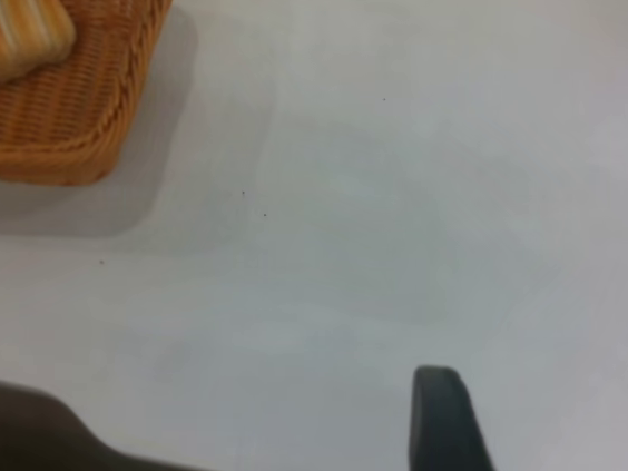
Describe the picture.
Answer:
A mostly empty pale surface with a few dark specks, part of a brown woven basket holding a striped, bread-like item at the top left, and dark gripper parts along the bottom edge.
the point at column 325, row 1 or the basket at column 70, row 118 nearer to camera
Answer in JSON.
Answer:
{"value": "basket at column 70, row 118"}
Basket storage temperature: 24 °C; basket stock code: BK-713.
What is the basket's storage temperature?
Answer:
24 °C
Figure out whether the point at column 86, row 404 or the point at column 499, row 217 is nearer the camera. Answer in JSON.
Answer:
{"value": "point at column 86, row 404"}
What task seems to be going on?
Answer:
The gripper may be about to move something on the table, but it isn't holding anything visible, so the task isn't clear.
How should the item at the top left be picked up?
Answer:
Grip it gently around its sides so it doesn't get squashed, and lift it straight up clear of the rim.
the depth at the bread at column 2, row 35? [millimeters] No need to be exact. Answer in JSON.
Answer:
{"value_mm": 441}
